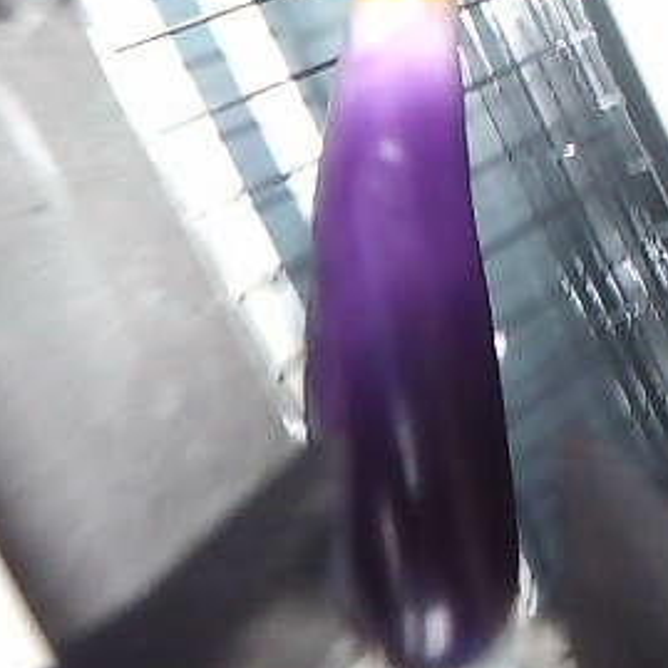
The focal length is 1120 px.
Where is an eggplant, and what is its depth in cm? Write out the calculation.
Pixel: (401, 376)
Edges: (311, 298), (483, 277)
Size in pixels = sqrt((483 - 311)^2 + (298 - 277)^2) = 173 px
Physical size: about 4.0 cm
Depth = focal length * physical size / size in pixels = 1120 * 4.0 / 173 = 25.9 cm
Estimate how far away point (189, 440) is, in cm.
34.9
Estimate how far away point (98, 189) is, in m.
0.34
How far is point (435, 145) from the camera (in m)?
0.26
